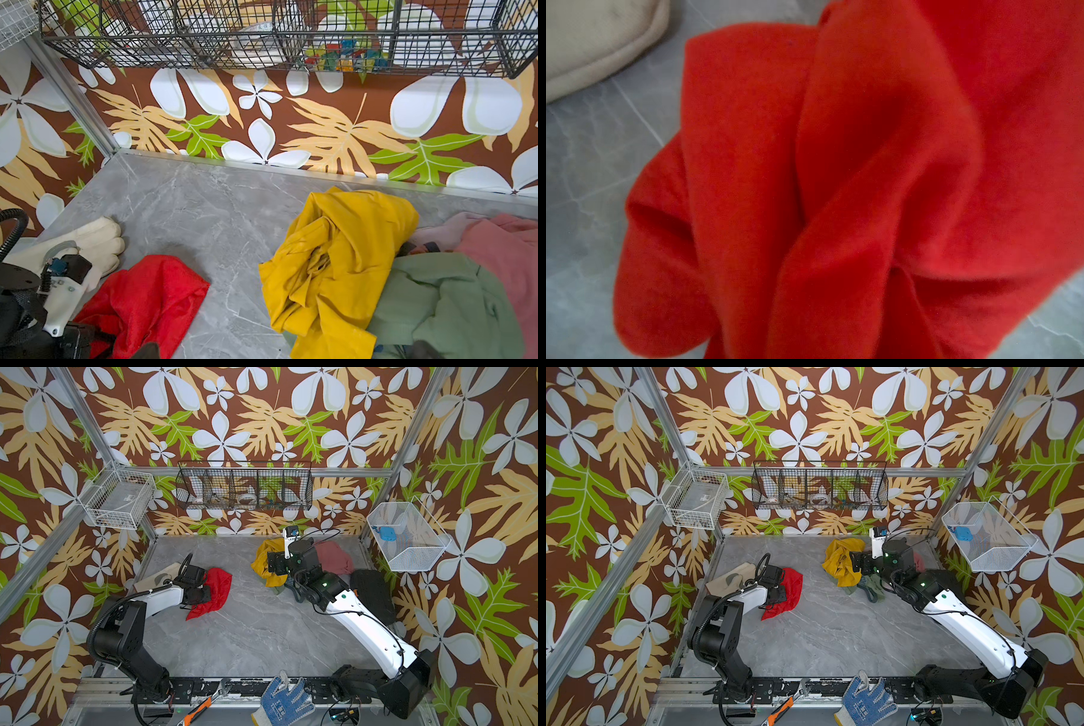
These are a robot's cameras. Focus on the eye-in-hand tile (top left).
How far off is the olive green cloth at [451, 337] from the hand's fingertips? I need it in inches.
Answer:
11 inches
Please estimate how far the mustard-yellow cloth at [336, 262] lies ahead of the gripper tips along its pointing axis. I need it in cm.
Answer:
21 centimetres
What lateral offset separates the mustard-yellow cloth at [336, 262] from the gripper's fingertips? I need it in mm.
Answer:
right: 69 millimetres
